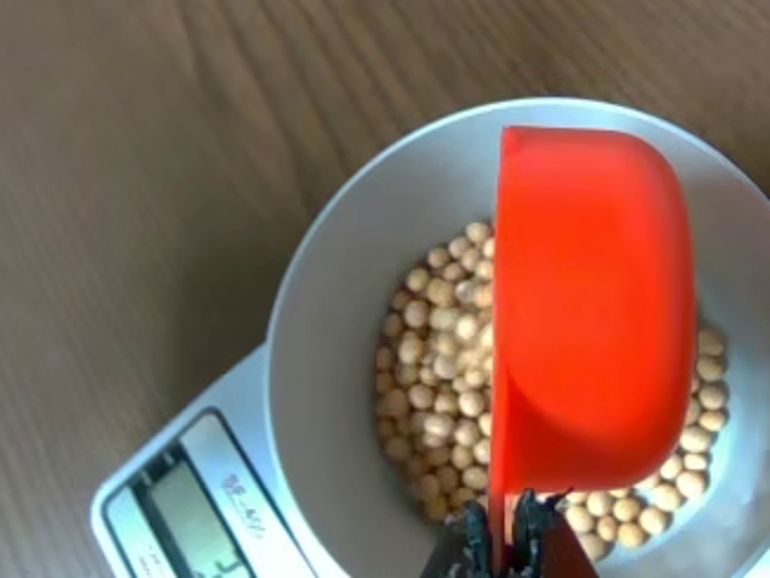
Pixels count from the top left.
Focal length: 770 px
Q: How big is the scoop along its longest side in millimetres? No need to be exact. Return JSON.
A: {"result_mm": 50}
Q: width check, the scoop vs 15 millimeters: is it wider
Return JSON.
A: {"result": true}
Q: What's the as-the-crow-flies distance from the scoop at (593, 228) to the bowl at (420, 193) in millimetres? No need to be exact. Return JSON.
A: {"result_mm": 99}
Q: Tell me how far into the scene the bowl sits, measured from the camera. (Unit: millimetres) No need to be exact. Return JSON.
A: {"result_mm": 192}
